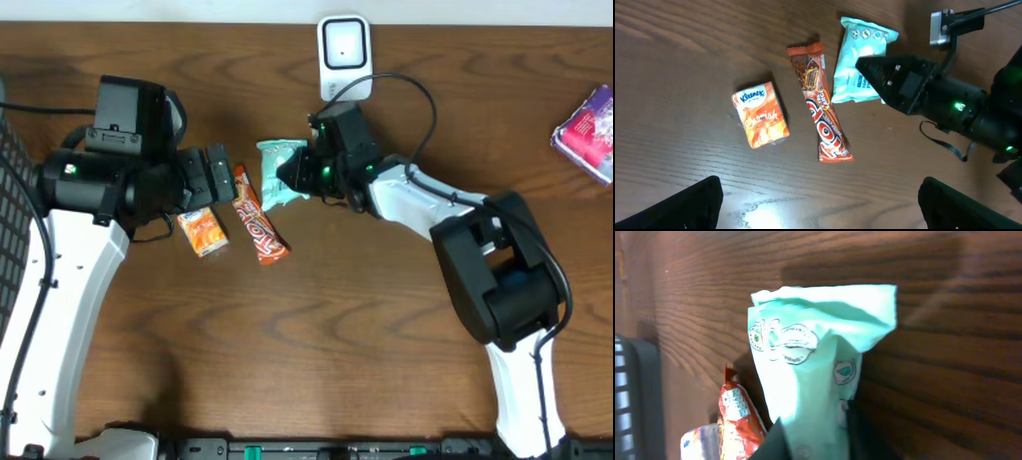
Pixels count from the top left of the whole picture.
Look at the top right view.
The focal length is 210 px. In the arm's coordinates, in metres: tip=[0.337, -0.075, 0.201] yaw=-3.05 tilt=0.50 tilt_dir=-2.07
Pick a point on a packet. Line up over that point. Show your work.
Packet: at (853, 75)
Where the gripper would land: (778, 135)
Gap right in the picture ≈ 0.106 m
Gap up in the picture ≈ 0.082 m
Picture right, in the arm's axes = (cos(yaw), sin(yaw)) = (cos(-3.05), sin(-3.05)) = (-0.996, -0.091)
Picture up, in the arm's axes = (-sin(yaw), cos(yaw)) = (0.091, -0.996)
Move = gap right × picture right + gap up × picture up = 0.106 × (-0.996, -0.091) + 0.082 × (0.091, -0.996) = (-0.098, -0.091) m
New position = tip + move = (0.337, -0.075) + (-0.098, -0.091) = (0.239, -0.166) m
Distance to move = √((-0.098)² + (-0.091)²) = 0.134 m
Lined up to begin with (within 0.02 m)? 0.134 ≥ 0.02, so no
